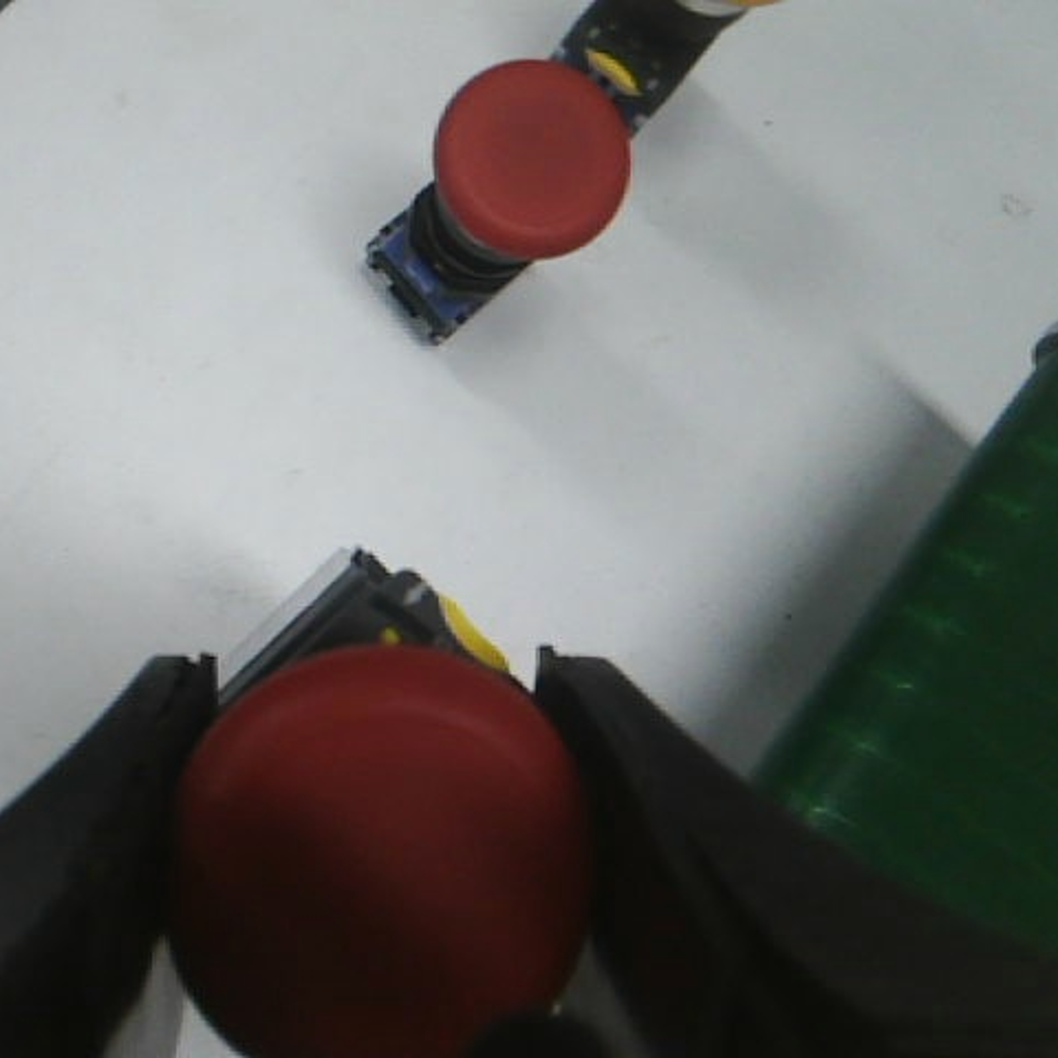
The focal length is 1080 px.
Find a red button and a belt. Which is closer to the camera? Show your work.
Red button: pixel (380, 851), depth ~ 9.3 cm
Belt: pixel (964, 662), depth ~ 21.1 cm
Depths: 9.3 < 21.1
Closer to the camera: red button
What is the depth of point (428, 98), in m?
0.283
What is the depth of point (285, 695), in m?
0.099
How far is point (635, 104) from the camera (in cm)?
26.2
